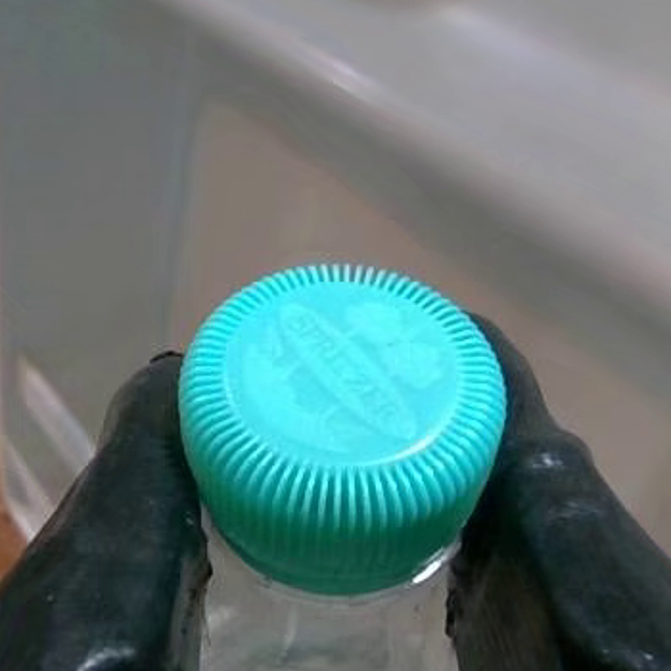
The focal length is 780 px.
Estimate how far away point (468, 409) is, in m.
0.072
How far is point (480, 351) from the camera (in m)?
0.077
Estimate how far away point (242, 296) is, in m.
0.083
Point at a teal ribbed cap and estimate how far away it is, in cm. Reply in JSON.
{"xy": [342, 393], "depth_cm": 7.3}
